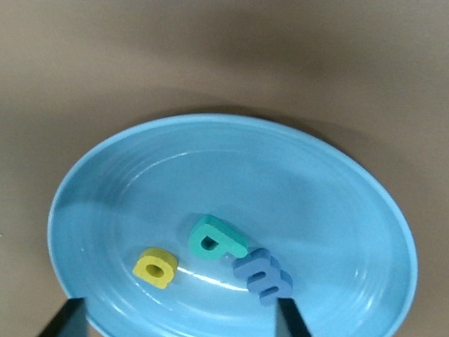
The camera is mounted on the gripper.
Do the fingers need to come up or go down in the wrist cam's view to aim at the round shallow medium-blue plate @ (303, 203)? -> Up
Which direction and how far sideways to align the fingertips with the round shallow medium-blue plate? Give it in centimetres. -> 6.1 centimeters right
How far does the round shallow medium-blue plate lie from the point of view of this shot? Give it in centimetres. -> Around 19.1 centimeters
